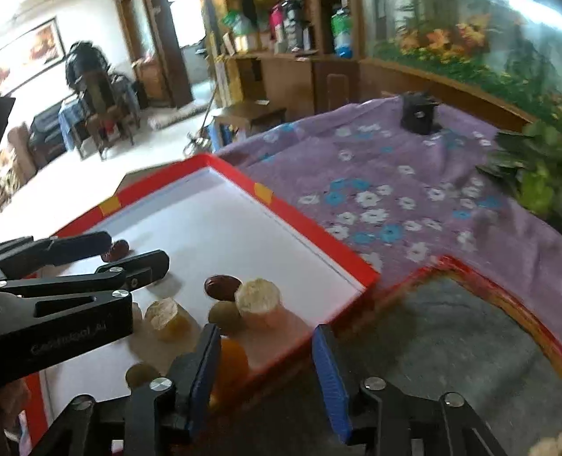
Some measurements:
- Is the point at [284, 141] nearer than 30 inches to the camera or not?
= yes
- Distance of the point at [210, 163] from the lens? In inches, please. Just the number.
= 13.0
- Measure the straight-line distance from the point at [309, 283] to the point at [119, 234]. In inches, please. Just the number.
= 8.2
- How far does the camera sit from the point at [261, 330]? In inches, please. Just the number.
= 6.6
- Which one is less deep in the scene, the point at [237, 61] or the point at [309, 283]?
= point at [309, 283]
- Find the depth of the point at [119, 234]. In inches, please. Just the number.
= 10.2
